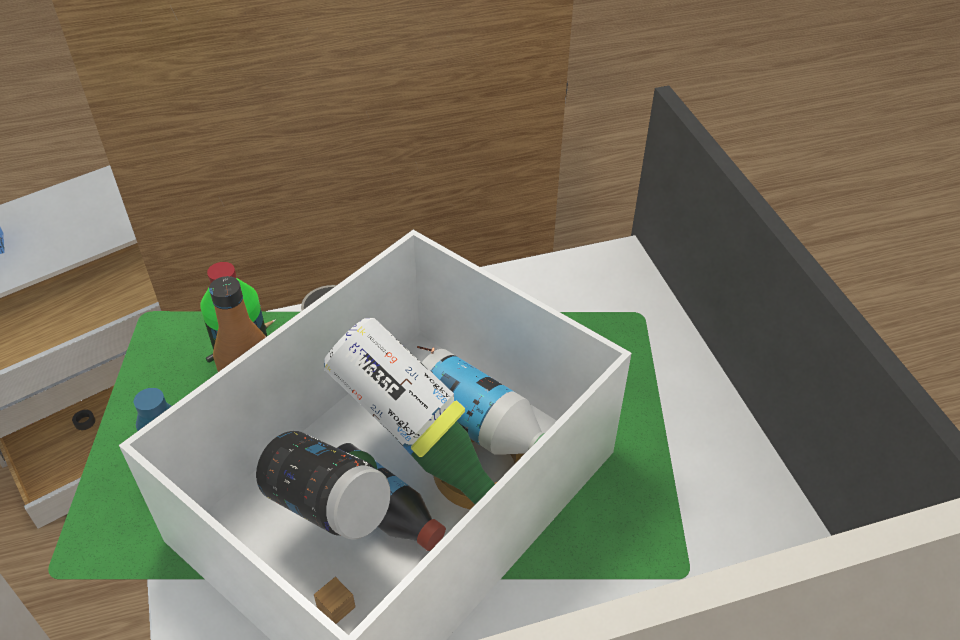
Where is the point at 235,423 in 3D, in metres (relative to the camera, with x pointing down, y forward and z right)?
(0.108, 0.949, -0.255)

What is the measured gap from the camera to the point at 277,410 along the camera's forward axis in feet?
3.27

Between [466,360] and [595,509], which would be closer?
[595,509]

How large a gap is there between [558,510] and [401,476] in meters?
0.18

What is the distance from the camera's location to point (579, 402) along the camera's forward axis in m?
0.87

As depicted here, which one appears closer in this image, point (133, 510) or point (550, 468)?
point (550, 468)

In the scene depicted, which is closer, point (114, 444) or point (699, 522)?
point (699, 522)

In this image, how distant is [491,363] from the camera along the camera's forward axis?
3.583 ft

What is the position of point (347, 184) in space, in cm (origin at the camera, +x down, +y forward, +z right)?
(-22.5, 150.9, -22.0)

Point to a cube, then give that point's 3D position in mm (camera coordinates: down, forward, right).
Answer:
[334,600], at (272, 881, -141)

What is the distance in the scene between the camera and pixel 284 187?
4.842 ft

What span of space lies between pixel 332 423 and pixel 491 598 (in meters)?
0.29

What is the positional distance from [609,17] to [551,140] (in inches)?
91.67

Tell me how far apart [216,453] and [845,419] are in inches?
25.17

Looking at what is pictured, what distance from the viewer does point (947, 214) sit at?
280.9 centimetres

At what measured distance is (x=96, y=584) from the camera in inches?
76.13

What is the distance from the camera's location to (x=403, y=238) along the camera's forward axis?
1.04 metres

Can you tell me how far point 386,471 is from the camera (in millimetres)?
963
